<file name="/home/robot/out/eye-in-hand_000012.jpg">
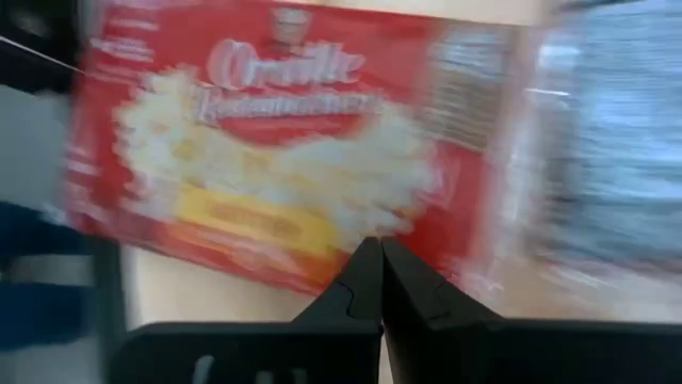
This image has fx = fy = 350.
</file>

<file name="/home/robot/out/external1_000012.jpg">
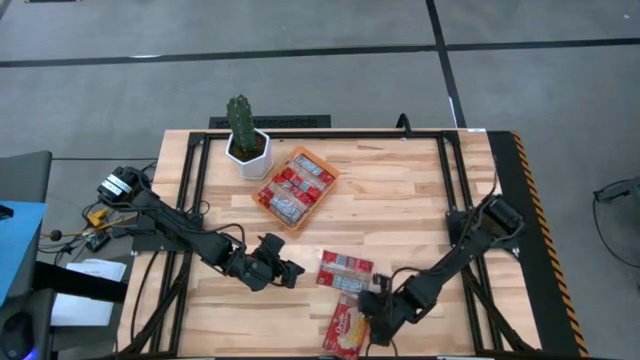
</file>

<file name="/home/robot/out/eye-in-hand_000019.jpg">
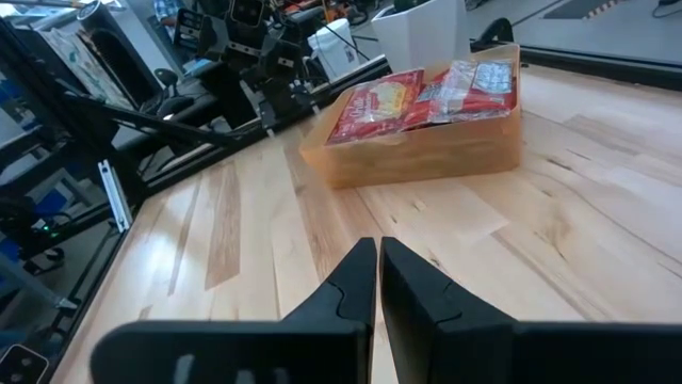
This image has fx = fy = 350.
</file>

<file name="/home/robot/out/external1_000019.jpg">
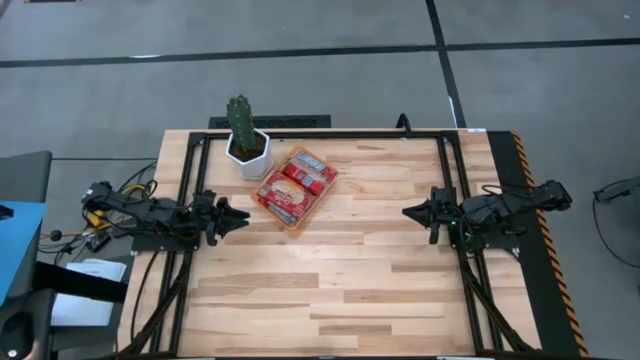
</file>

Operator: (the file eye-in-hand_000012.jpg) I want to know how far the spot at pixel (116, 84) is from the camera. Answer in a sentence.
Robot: The spot at pixel (116, 84) lies at roughly 133 millimeters from the camera.
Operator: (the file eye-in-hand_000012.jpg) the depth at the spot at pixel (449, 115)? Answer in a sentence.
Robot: The distance from the camera to the spot at pixel (449, 115) is 104 millimeters.
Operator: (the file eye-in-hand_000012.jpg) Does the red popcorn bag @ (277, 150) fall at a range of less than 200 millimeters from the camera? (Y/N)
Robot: Y.
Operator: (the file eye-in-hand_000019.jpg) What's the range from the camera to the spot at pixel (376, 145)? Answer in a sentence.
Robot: From the lens, the spot at pixel (376, 145) is about 390 millimeters away.
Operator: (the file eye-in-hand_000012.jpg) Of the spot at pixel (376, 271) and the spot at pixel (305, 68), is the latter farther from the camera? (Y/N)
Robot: Y.
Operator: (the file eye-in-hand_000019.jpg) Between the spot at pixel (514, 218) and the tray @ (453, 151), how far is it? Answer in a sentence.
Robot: The actual distance between the tray @ (453, 151) and the spot at pixel (514, 218) is close to 94 millimeters.
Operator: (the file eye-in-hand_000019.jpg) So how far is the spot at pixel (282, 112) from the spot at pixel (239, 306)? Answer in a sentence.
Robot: The vector from the spot at pixel (282, 112) to the spot at pixel (239, 306) has a length of 492 millimeters.
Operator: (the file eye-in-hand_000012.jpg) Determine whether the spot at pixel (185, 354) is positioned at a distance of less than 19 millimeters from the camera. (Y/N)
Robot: N.
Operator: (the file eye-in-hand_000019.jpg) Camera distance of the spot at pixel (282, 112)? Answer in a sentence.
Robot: Along the camera's viewing axis, the spot at pixel (282, 112) is 744 millimeters out.
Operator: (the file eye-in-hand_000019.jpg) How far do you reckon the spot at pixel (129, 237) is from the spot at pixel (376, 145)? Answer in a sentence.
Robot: From the spot at pixel (129, 237) to the spot at pixel (376, 145) it is 499 millimeters.
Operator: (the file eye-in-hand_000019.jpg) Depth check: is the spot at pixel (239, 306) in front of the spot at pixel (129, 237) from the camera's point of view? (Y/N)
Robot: Y.
